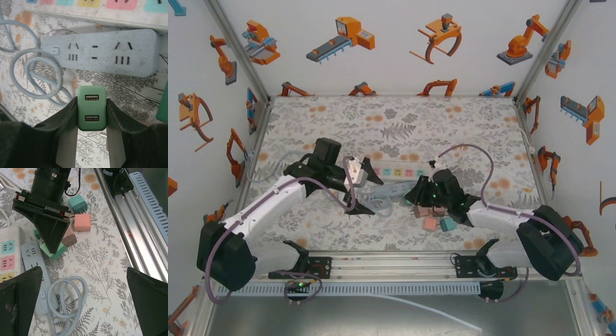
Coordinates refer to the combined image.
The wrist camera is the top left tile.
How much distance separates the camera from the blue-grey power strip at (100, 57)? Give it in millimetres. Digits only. 153
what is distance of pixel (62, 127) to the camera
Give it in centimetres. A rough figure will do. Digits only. 7
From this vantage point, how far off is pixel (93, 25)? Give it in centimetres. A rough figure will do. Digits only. 19
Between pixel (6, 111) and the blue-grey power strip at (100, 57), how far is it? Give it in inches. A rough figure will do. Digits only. 15
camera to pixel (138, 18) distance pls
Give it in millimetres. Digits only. 120
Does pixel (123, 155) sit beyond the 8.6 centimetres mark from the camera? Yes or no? no
